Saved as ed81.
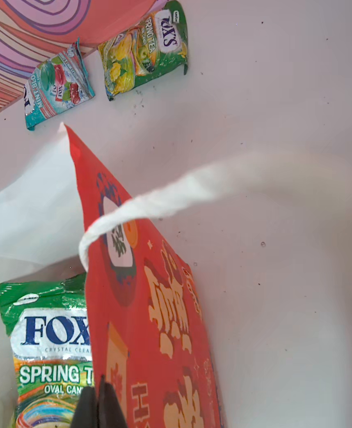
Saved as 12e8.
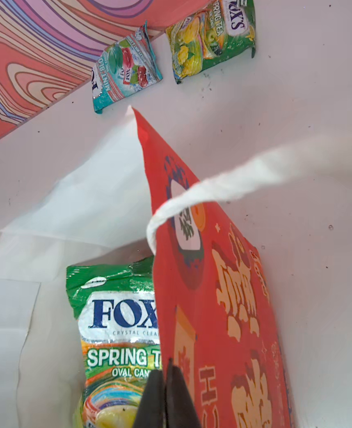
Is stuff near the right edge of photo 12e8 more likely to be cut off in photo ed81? no
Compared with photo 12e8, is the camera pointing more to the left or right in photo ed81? right
